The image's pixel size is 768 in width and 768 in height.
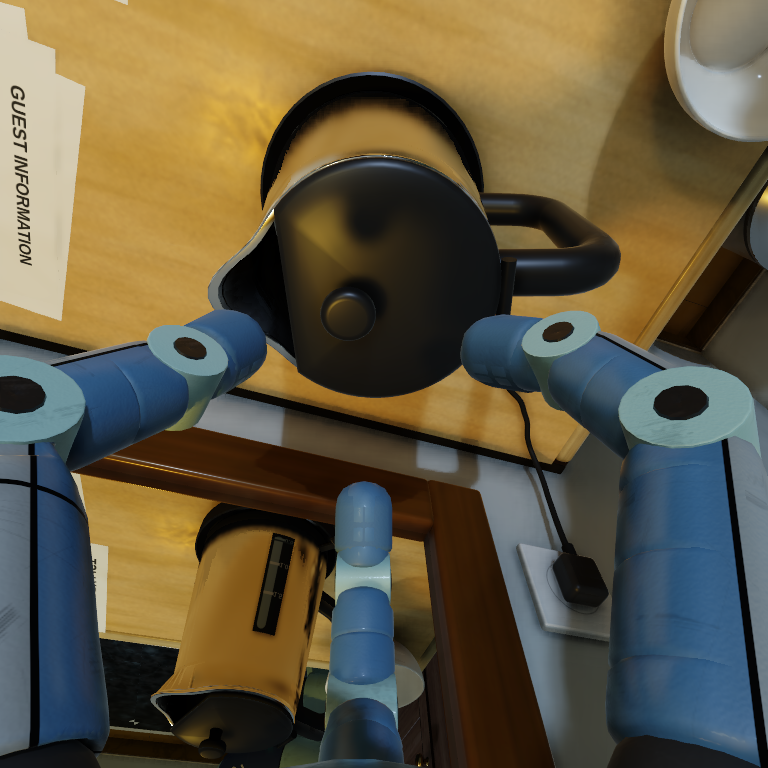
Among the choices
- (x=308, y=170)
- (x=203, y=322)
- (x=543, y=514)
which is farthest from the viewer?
(x=543, y=514)

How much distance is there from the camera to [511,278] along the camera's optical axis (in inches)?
8.72

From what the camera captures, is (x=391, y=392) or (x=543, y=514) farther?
(x=543, y=514)

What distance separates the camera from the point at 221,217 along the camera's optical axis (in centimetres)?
41.3

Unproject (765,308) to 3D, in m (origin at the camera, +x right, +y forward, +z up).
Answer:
(0.921, 1.153, 0.182)

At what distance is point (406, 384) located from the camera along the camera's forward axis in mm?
249

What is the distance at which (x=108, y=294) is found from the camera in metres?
0.45

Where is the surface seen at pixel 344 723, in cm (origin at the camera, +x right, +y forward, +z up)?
(-0.9, 10.9, -7.8)

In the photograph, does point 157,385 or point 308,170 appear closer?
point 157,385

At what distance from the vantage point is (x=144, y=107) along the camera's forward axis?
368 mm

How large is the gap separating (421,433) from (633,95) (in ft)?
1.20

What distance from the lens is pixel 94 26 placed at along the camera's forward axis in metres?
0.34

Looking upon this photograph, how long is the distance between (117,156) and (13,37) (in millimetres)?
92

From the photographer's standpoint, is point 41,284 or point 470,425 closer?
point 41,284

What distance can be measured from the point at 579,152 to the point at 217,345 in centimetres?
39.5

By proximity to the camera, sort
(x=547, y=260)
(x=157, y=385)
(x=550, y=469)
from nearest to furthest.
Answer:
(x=157, y=385) → (x=547, y=260) → (x=550, y=469)

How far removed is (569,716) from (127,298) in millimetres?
502

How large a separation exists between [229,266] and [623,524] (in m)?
0.20

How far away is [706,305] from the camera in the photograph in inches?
51.38

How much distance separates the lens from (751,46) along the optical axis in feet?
1.15

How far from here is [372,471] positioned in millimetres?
446

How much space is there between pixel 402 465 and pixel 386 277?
0.33m

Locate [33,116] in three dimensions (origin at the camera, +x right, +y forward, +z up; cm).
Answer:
(-27.0, 36.8, 20.6)
